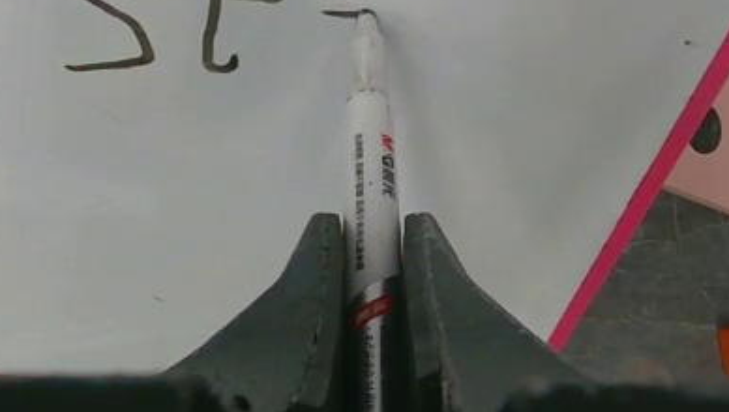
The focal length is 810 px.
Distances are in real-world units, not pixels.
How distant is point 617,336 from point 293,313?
0.928ft

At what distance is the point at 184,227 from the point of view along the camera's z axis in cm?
23.6

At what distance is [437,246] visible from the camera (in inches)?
4.68

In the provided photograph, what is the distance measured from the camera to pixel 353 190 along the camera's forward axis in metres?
0.14

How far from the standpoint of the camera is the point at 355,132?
0.14 m

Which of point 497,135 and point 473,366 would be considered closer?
point 473,366

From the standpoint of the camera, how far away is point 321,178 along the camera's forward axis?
22.3 centimetres

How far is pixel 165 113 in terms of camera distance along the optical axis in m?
0.20

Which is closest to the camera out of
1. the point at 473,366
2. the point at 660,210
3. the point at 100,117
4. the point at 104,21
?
the point at 473,366

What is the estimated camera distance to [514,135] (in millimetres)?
213

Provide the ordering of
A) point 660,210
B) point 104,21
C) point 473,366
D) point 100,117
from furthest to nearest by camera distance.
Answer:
point 660,210 → point 100,117 → point 104,21 → point 473,366

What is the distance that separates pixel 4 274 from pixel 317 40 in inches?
5.10

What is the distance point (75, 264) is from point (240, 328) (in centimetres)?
17.3

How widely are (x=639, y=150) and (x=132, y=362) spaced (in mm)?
182

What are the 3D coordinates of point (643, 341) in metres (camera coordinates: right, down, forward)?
(0.120, 0.058, 0.350)

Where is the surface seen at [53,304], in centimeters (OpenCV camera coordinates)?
(-9.8, 3.1, 26.1)

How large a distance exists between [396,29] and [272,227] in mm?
77

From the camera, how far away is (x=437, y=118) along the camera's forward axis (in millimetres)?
208

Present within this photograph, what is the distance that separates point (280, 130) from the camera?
0.688 feet

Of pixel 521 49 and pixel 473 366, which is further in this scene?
pixel 521 49

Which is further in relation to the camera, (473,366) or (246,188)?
(246,188)

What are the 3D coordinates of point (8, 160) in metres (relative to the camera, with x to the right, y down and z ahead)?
(-0.094, -0.013, 0.216)

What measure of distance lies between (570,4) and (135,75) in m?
0.10
